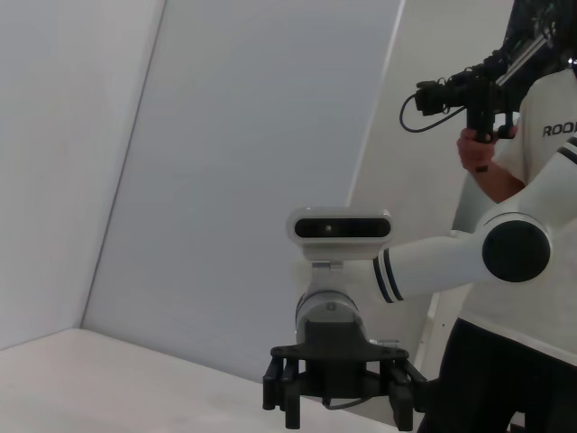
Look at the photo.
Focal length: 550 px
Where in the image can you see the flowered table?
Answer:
not visible
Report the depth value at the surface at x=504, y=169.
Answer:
about 1.21 m
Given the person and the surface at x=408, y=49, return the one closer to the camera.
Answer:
the person
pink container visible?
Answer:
no
